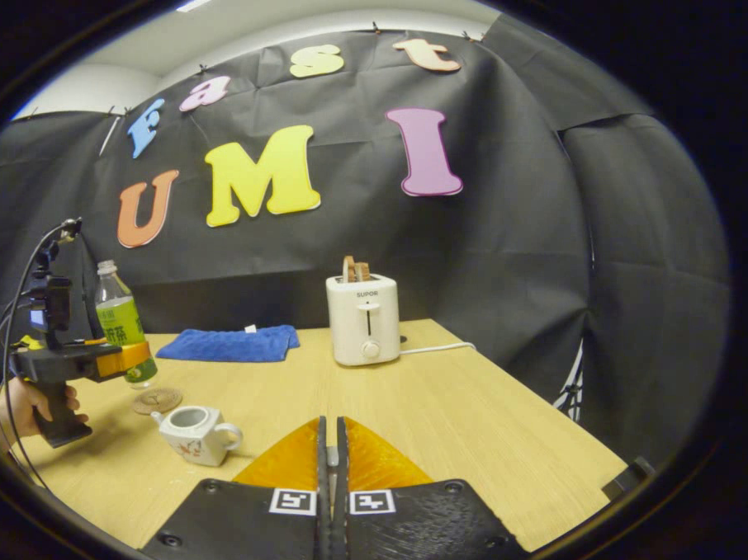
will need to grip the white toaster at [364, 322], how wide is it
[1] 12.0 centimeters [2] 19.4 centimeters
1
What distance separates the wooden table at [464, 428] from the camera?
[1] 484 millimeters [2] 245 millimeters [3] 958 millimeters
2
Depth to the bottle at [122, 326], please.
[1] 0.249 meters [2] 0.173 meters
1
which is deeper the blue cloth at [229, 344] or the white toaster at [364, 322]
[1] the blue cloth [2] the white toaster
1
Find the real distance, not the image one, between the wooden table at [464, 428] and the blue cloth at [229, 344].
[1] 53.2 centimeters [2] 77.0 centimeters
1
